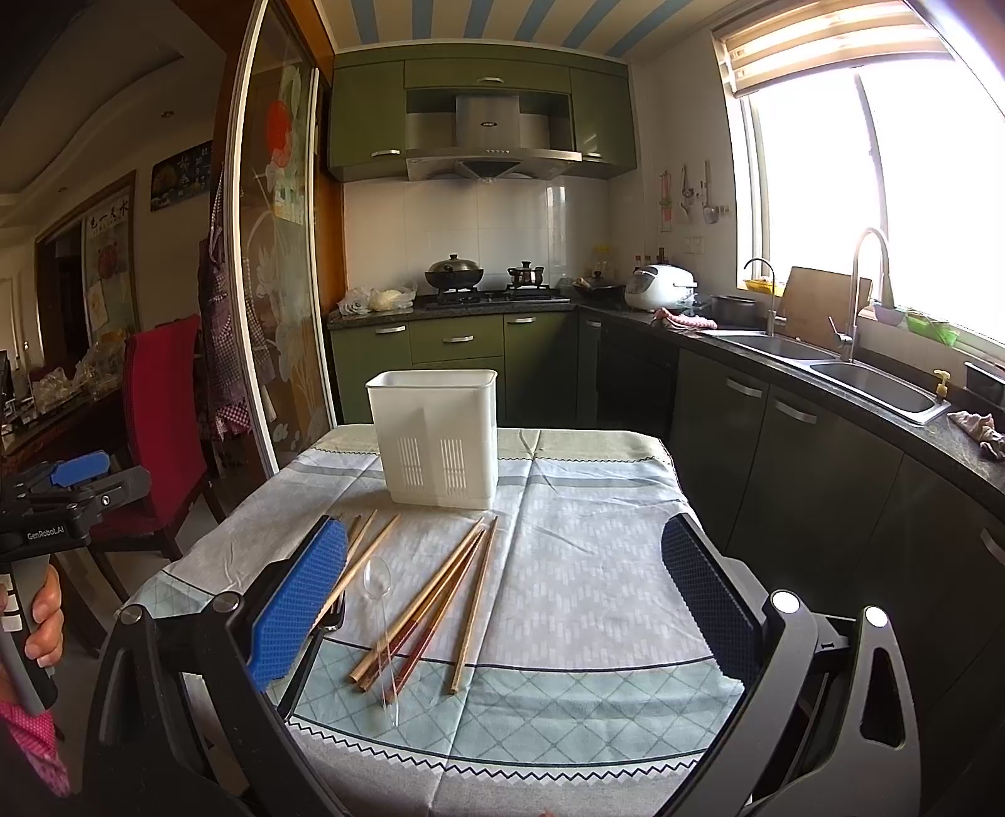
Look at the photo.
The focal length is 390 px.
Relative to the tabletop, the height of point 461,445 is 8.8cm.
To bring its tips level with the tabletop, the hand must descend 19.5cm.
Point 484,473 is 5.3cm above the tabletop.
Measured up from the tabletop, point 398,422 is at 11.4cm.
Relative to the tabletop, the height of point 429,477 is 4.3cm.
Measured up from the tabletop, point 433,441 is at 9.1cm.
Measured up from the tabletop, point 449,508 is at 0.0cm.
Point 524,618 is 0.0cm above the tabletop.
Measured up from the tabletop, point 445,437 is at 9.7cm.
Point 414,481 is 3.6cm above the tabletop.
